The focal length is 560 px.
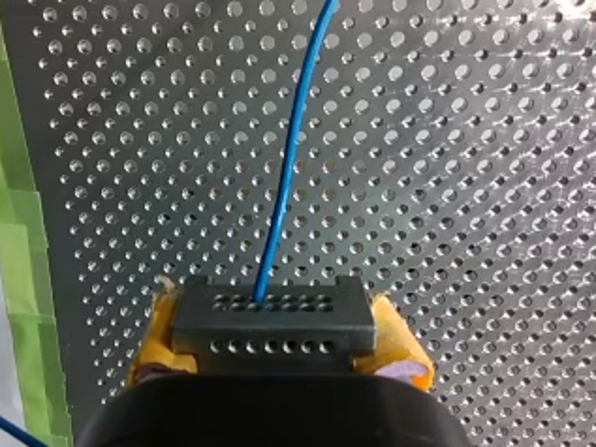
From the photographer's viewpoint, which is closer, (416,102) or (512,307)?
(416,102)

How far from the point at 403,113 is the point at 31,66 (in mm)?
248

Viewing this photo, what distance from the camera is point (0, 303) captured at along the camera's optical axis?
1.467 ft

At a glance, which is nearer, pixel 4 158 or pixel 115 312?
pixel 4 158

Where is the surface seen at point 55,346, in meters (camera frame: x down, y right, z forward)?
(0.103, -0.202, 0.459)

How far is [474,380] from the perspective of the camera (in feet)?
1.469

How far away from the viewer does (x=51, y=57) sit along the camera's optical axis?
0.369 m

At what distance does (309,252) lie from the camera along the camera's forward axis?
412 millimetres

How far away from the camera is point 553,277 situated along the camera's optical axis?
409mm

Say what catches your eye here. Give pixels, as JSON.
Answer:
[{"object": "dark grey connector", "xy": [273, 323]}, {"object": "blue cable", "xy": [286, 168]}]

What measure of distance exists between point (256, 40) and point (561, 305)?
282 mm

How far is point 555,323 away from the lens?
1.395ft

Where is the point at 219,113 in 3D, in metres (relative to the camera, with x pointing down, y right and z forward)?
(-0.073, -0.053, 0.377)

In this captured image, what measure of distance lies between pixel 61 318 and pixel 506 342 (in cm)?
34.8

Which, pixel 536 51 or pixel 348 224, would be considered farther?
pixel 348 224

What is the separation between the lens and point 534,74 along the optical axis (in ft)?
1.180

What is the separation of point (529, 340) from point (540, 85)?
18.6 centimetres

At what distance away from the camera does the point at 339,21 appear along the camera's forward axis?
1.153ft
